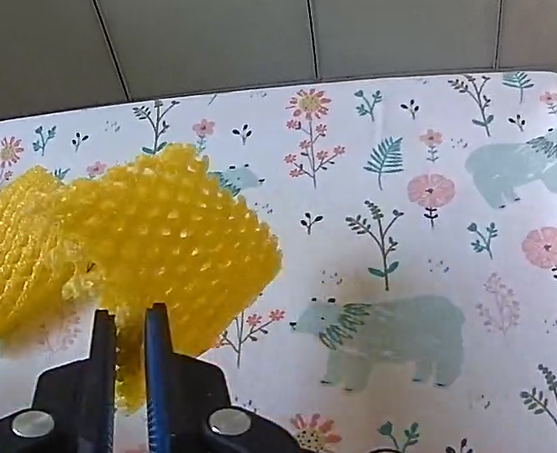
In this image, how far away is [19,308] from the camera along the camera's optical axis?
187 mm

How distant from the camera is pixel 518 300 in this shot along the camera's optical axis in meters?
0.191

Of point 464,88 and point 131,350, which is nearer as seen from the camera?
point 131,350

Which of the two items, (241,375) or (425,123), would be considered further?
(425,123)

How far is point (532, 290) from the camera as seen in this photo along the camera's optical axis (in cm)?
19.3

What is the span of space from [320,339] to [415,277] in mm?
46

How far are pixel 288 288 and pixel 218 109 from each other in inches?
4.35

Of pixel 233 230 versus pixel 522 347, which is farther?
pixel 522 347

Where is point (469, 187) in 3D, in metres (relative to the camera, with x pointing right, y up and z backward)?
(0.090, 0.016, -0.229)

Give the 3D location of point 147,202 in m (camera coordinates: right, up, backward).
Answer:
(-0.036, 0.007, -0.141)

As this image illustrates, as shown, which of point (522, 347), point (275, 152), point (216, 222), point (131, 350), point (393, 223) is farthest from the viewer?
point (275, 152)

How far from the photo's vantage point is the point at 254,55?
976 mm

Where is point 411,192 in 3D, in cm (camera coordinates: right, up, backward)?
(6.1, 1.4, -23.1)

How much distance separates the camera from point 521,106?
252 mm

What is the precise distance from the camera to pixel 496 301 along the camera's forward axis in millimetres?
192

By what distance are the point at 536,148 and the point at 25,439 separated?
0.247 metres

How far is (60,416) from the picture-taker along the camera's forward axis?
0.264 ft

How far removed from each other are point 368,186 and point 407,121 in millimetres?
45

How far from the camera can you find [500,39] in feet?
3.130

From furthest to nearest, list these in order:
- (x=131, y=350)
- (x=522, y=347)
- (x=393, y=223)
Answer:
(x=393, y=223), (x=522, y=347), (x=131, y=350)

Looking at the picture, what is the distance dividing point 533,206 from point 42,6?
944 millimetres

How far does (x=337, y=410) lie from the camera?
0.172 meters

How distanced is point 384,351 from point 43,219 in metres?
0.127
